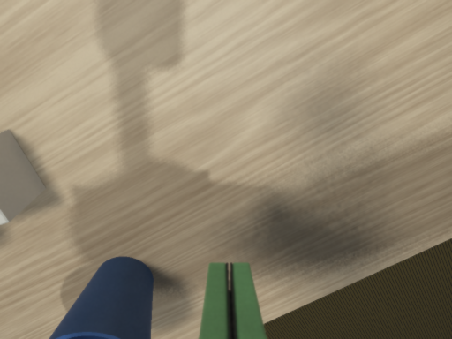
Before grasping, in my camera's picture, do I need to go up or down to point straight at the cup?
Down, in the image.
How far must the fingertips go to be at the spot at column 184, row 52 (inches)? Roughly is fine.
6 inches away.
From fingertips to the spot at column 380, row 202, what's the distance (inches)? Roughly is fine.
7 inches from the fingertips.
What three-part shift, in the hand's frame, reaches the spot at column 11, row 312 (inches)? Roughly is fine.
Head 7 inches to the left, 5 inches down and 4 inches forward.
If we only count the gripper's forward direction, how far is the cup from the fingertips (inches)? Roughly is fine.
2 inches ahead.
